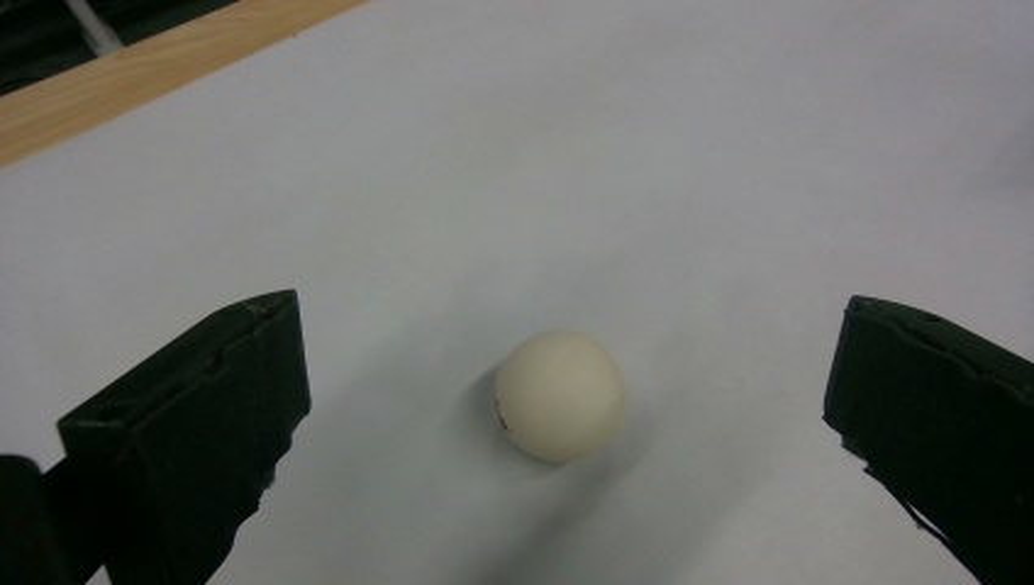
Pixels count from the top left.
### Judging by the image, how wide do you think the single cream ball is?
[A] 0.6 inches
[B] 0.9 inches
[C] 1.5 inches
C

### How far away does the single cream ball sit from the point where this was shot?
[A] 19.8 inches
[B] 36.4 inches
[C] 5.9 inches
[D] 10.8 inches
C

